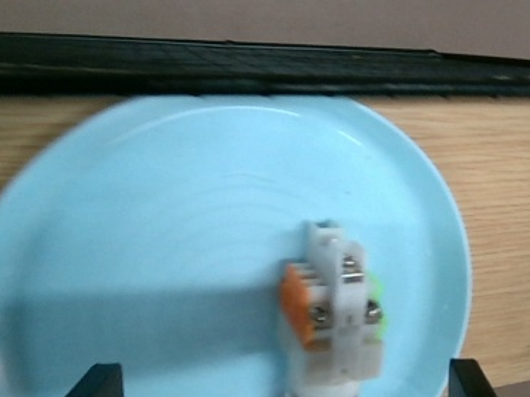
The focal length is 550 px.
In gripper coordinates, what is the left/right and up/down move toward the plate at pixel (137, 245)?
Move 0.058 metres left and 0.030 metres up.
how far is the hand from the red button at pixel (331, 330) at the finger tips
Estimated at 0.054 metres.
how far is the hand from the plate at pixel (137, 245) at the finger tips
Estimated at 0.075 metres.
